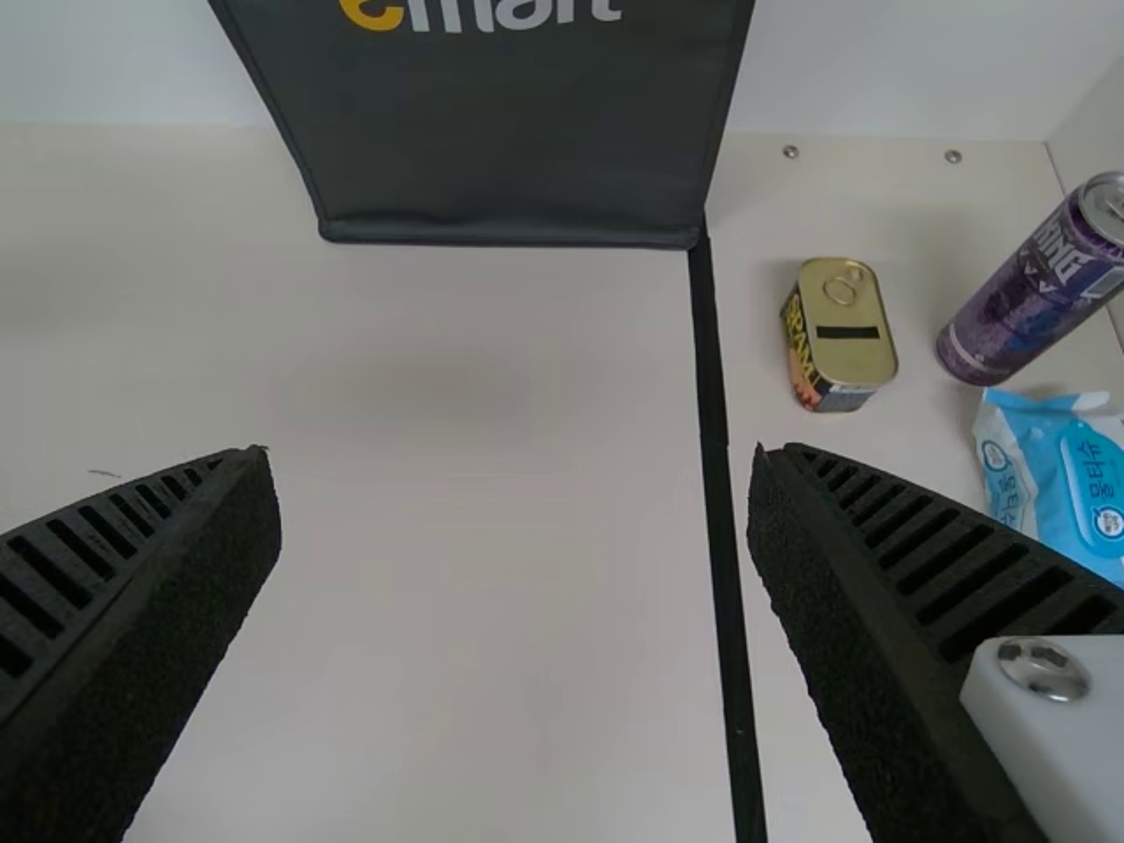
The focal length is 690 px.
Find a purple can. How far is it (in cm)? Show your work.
Position in the image: (1037, 290)
Endpoints: (1015, 252), (1086, 320)
Apparent size = sqrt((1086 - 1015)^2 + (320 - 252)^2) = 98 px
Real size ≈ 5.7 cm
Distance from the camera = focal length * real size / apparent size = 690 * 5.7 / 98 = 40.1 cm
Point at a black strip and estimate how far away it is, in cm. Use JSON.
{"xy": [719, 424], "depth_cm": 47.8}
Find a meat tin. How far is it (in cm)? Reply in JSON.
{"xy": [842, 336], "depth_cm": 45.5}
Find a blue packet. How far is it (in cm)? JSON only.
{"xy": [1054, 480], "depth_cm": 40.8}
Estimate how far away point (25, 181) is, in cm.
56.2
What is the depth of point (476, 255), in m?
0.535
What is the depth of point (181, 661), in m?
0.083
